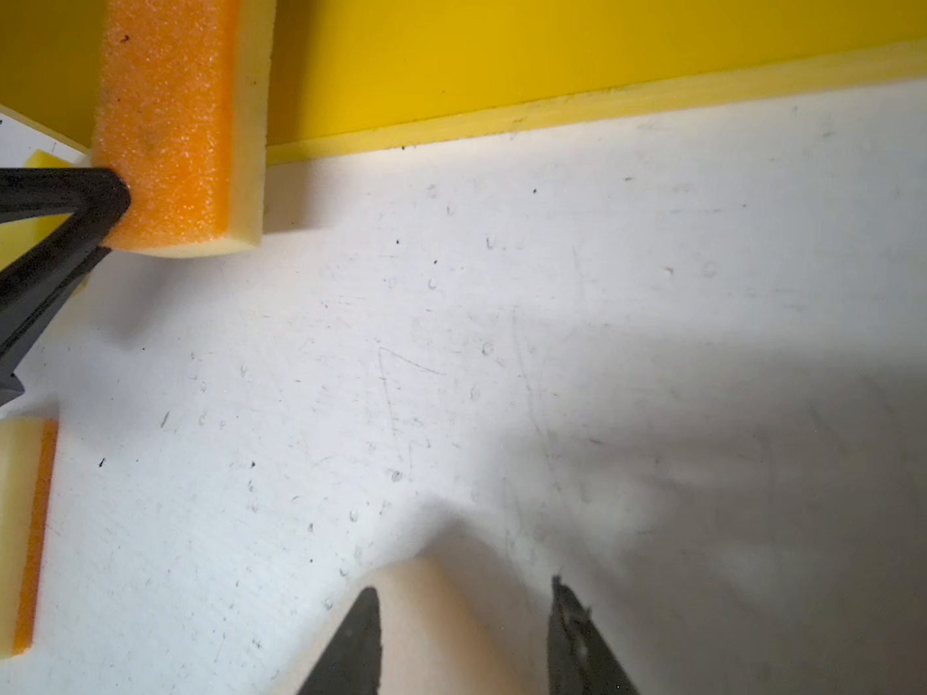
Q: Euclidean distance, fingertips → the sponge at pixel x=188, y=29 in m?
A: It's 0.199 meters.
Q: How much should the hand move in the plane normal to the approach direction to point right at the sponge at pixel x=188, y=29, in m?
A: It's 0.097 meters left and 0.114 meters up.
